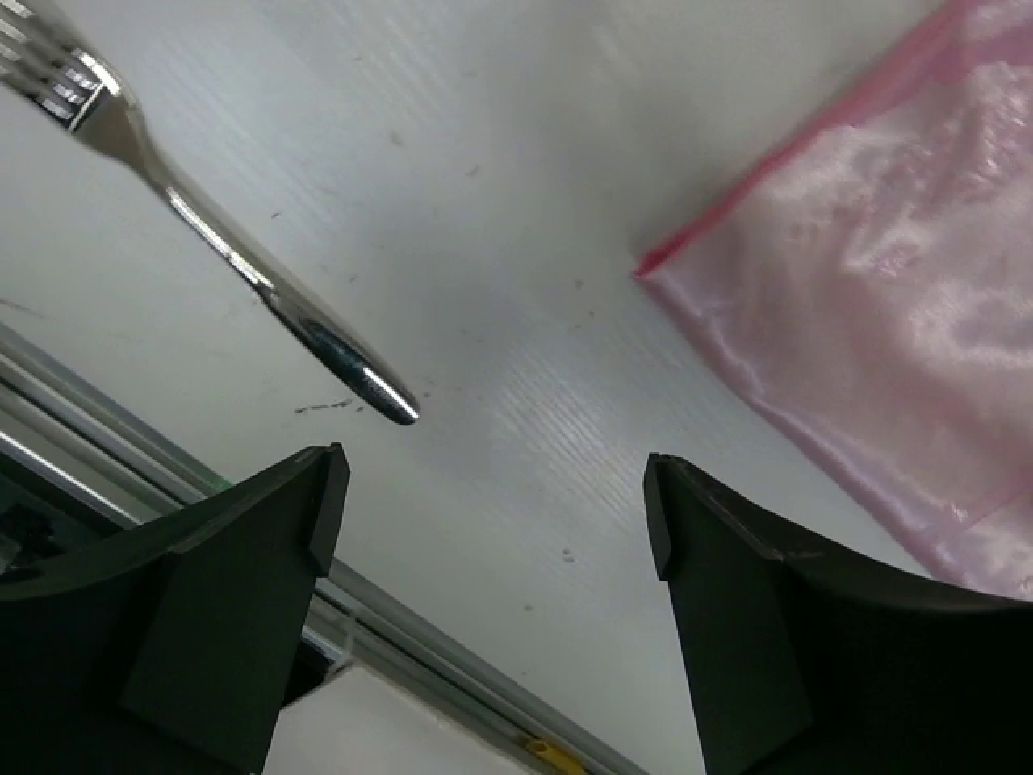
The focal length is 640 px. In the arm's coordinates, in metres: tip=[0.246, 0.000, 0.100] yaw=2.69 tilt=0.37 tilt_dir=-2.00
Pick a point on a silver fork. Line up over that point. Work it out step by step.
Silver fork: at (49, 63)
Spot straight below the gripper: (503, 317)
Error right in the picture: about -0.136 m
Error up in the picture: about 0.081 m
Picture right, in the arm's axes = (cos(yaw), sin(yaw)) = (cos(2.69), sin(2.69)) = (-0.900, 0.436)
Picture up, in the arm's axes = (-sin(yaw), cos(yaw)) = (-0.436, -0.900)
Move = error right * picture right + error up * picture up = -0.136 * (-0.900, 0.436) + 0.081 * (-0.436, -0.900) = (0.087, -0.132) m
Goal = tip + move = (0.246, 0.000) + (0.087, -0.132) = (0.333, -0.132) m
Distance to move = sqrt(0.087^2 + (-0.132)^2) = 0.158 m
Lined up to begin with (within 0.02 m)? 0.158 >= 0.02, so no
